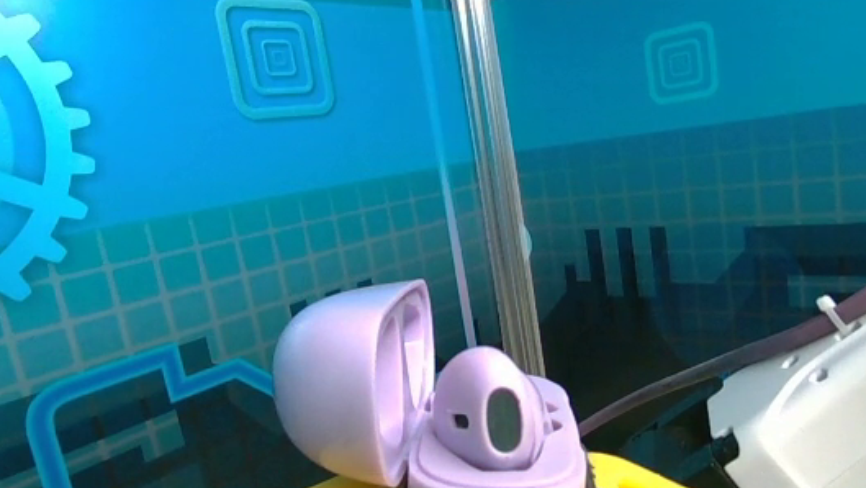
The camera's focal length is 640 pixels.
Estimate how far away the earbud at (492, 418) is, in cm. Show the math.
True size: about 1.5 cm
Edge pixels: (444, 370), (534, 460)
Size in pixels = sqrt((534 - 444)^2 + (460 - 370)^2) = 127 px
Depth = focal length * true size / size in pixels = 640 * 1.5 / 127 = 7.6 cm
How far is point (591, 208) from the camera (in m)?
0.78
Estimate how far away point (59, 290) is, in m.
0.48
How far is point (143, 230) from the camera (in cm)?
52.8
